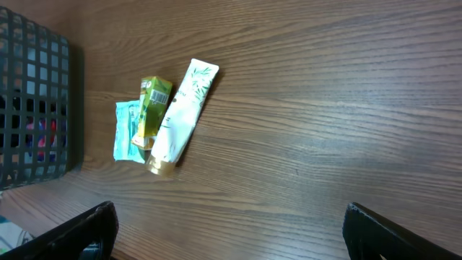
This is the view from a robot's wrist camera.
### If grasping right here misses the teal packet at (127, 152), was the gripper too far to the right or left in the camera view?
right

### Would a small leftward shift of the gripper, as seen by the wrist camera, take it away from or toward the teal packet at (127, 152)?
toward

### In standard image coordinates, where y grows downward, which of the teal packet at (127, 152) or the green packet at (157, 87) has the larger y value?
the teal packet

